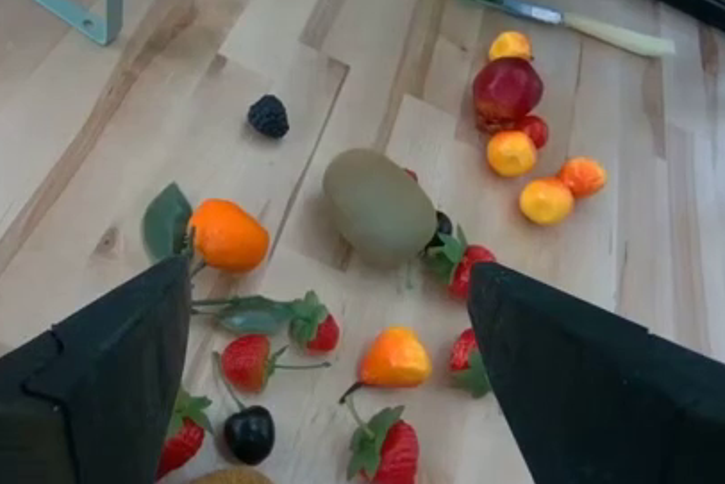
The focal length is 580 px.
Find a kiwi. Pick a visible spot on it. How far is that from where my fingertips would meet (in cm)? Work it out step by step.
Where the fingertips would meet: pixel (333, 283), depth ≈ 11.0 cm
Kiwi: pixel (381, 204), depth ≈ 31.9 cm
Forward = object depth - fingertip depth = 31.9 - 11.0 = 20.9 cm
Right of the fingertips ≈ 4.6 cm
Down from the fingertips ≈ -0.7 cm
Distance = √(forward² + right² + down²) = √(20.9² + 4.6² + (-0.7)²) = 21.4 cm
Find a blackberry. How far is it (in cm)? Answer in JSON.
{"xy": [270, 116], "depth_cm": 35.7}
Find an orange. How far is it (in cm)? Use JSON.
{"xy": [225, 233], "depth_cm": 28.6}
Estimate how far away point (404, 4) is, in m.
0.470
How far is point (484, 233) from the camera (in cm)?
37.6
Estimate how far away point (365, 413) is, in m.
0.296
